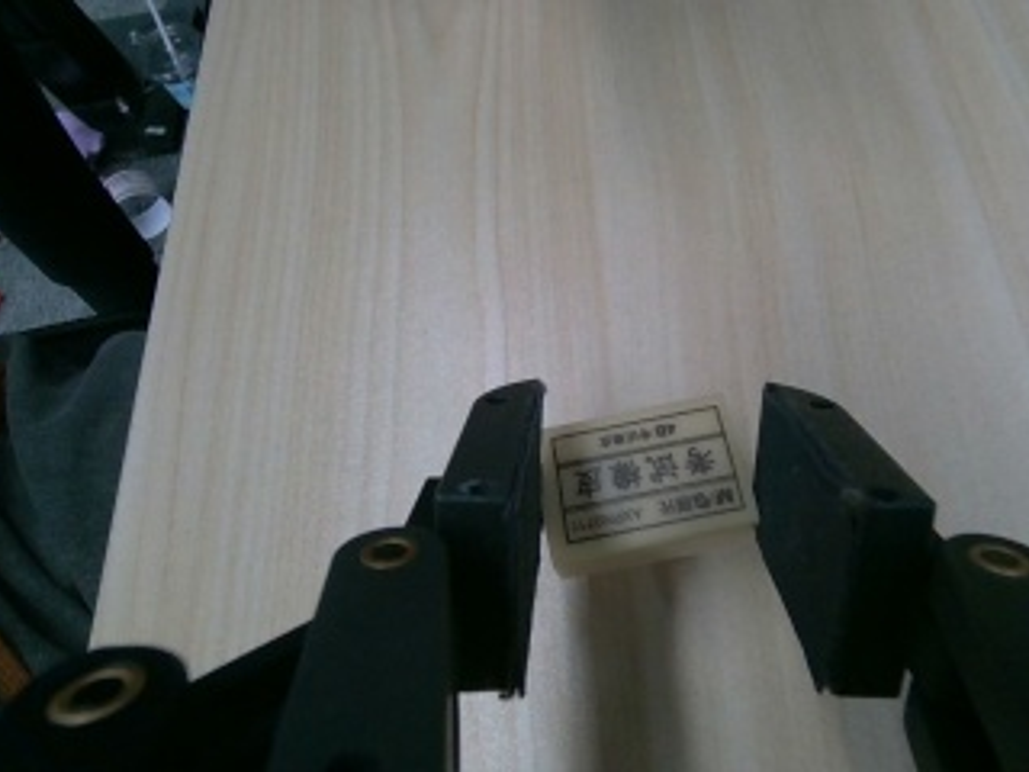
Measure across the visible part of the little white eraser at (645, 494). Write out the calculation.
Real size ≈ 2.6 cm
Opposite edges: (630, 412), (658, 557)
Size in the image = sqrt((658 - 630)^2 + (557 - 412)^2) = 148 px
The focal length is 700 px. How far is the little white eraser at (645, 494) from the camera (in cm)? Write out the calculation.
Depth = focal length * real size / size in the image = 700 * 2.6 / 148 = 12.3 cm
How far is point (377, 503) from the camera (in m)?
0.139
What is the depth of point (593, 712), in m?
0.121
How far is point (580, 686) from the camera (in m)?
0.122
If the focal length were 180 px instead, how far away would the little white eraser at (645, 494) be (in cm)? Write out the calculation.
Depth = focal length * real size / size in the image = 180 * 2.6 / 148 = 3.2 cm
